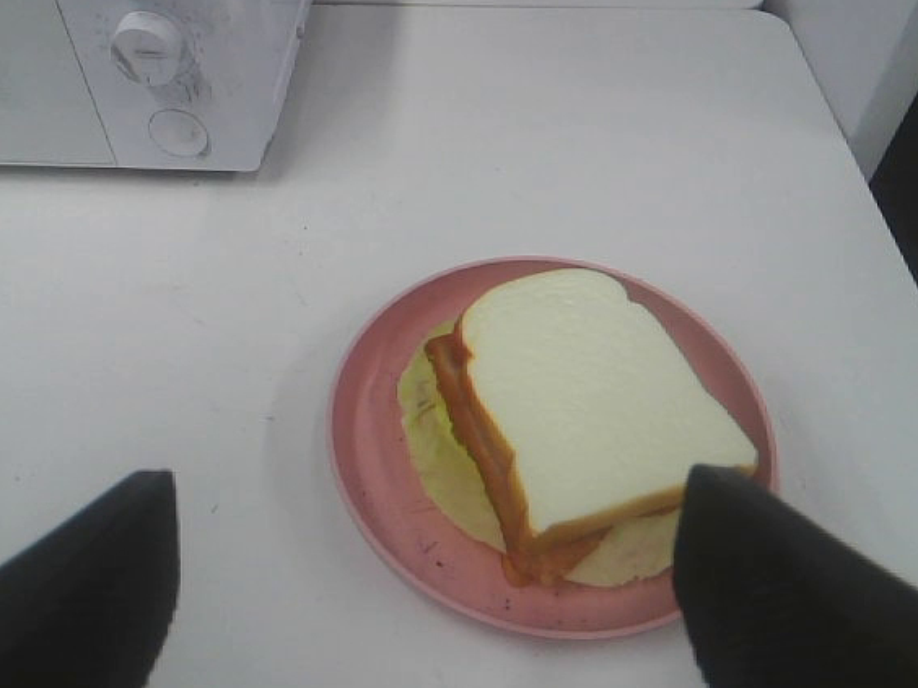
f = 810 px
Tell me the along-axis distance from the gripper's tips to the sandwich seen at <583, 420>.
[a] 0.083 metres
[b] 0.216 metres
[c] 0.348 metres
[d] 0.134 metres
[b]
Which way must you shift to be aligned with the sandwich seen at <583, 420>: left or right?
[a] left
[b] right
[b]
